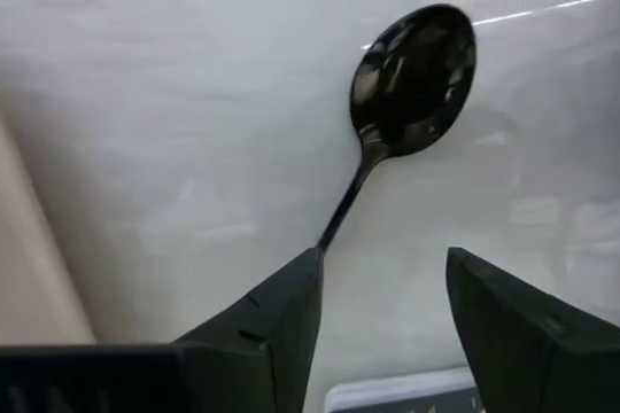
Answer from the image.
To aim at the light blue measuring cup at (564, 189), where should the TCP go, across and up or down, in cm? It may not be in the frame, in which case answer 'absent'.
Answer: absent
Give a pixel on a dark spoon, and its distance along the optical axis in cm. It may not be in the frame, in which case answer 'absent'.
Answer: (412, 75), 13 centimetres
